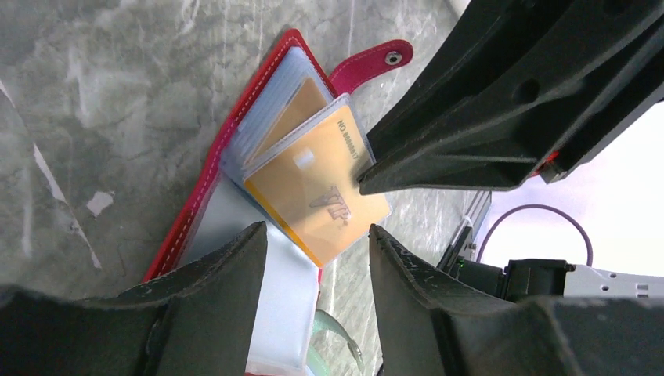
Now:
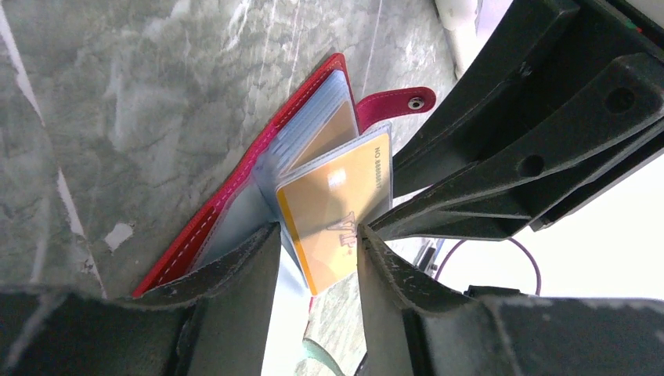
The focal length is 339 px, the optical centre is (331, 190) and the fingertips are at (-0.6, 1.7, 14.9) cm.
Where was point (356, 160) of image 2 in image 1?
[320, 138]
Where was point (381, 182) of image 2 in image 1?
[357, 152]
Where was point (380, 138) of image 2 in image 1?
[339, 111]
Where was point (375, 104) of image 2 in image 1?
[351, 69]
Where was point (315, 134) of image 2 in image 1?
[277, 118]
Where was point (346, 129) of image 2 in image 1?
[316, 104]
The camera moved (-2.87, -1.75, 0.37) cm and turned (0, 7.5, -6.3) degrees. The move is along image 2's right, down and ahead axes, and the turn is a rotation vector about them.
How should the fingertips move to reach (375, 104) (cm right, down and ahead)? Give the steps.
Same point in image 1: (351, 69)
Lens distortion: small
Without the rotation = (351, 69) rotated by (0, -7.5, 6.3) degrees = (320, 70)
Parallax in x = 320 - 375 = -55 px
Pixels from centre = 320 - 331 = -11 px
Depth = (focal length × move right - pixels from centre × move ahead) / parallax = (339 × (-2.87) - (-11) × 0.37) / (-55) = (-972.93 - (-4.07)) / (-55) = -968.86 / (-55) = 17.6 cm
Right of the camera = (x - centre x) × depth / focal length = (375 - 331) × 17.6 / 339 = 2.3 cm
Down from the camera = (y - centre y) × depth / focal length = (104 - 190) × 17.6 / 339 = -4.5 cm
Offset = (right, down, depth) - fingertips = (2.3, -4.5, 17.6) - (-0.6, 1.7, 14.9) = (2.9, -6.2, 2.7) cm
Between the fingers? no
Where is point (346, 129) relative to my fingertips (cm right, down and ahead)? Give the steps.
Same point in image 1: (316, 104)
Lens distortion: small
Without the rotation = (316, 104) rotated by (0, -7.5, 6.3) degrees = (281, 99)
Parallax in x = 281 - 346 = -65 px
Pixels from centre = 281 - 331 = -50 px
Depth = (focal length × move right - pixels from centre × move ahead) / parallax = (339 × (-2.87) - (-50) × 0.37) / (-65) = (-972.93 - (-18.5)) / (-65) = -954.43 / (-65) = 14.7 cm
Right of the camera = (x - centre x) × depth / focal length = (346 - 331) × 14.7 / 339 = 0.7 cm
Down from the camera = (y - centre y) × depth / focal length = (129 - 190) × 14.7 / 339 = -2.6 cm
Offset = (right, down, depth) - fingertips = (0.7, -2.6, 14.7) - (-0.6, 1.7, 14.9) = (1.3, -4.3, -0.2) cm
Between the fingers? no
